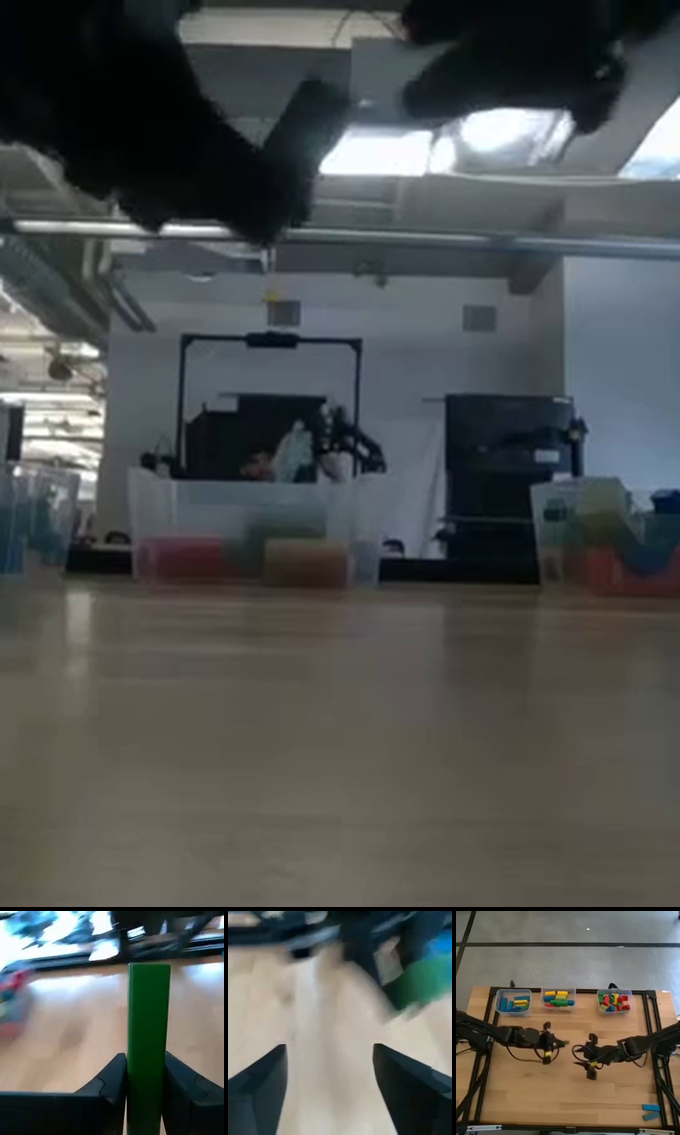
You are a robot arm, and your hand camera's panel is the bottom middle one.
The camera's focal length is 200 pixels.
The straight-line distance between the gripper tips and the green block seen at (423,981) is 0.088 meters.
